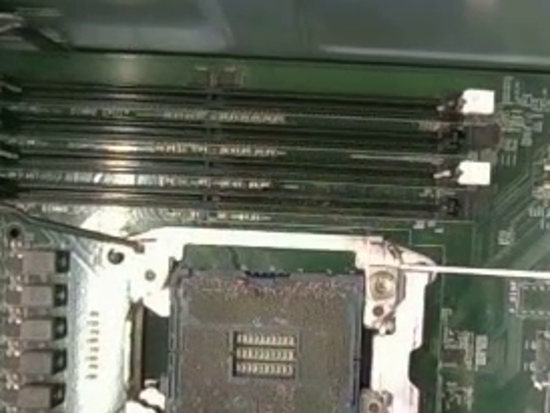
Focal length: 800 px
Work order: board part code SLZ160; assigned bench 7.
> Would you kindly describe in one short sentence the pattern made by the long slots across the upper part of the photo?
They form parallel dark horizontal stripes.
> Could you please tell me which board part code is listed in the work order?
The part code is SLZ160.
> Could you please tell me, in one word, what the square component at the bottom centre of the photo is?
Socket
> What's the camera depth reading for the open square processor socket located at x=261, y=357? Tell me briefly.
9.6 inches.
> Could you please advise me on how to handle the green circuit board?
Hold it by the edges.
